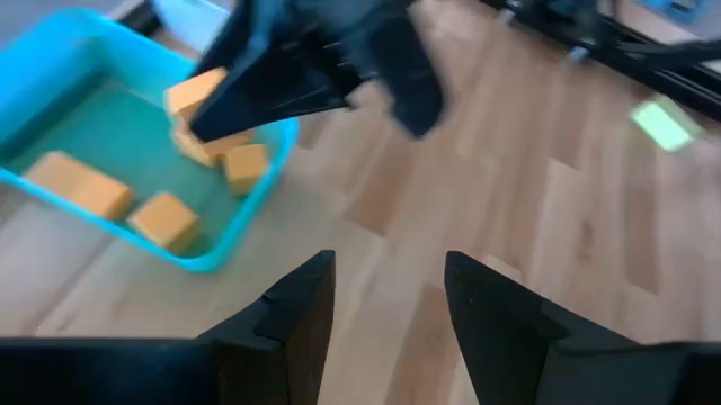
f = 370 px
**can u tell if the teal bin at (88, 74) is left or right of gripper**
left

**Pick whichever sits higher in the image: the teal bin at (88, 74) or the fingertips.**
the teal bin at (88, 74)

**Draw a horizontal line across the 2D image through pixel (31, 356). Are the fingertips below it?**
no

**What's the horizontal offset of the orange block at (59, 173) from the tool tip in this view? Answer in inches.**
left: 8.8 inches

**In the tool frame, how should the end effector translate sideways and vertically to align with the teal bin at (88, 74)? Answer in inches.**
left: 9.1 inches, up: 2.2 inches

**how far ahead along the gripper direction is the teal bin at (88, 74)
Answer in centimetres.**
approx. 21.0 centimetres

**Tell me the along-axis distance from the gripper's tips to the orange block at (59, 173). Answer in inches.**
approx. 5.8 inches

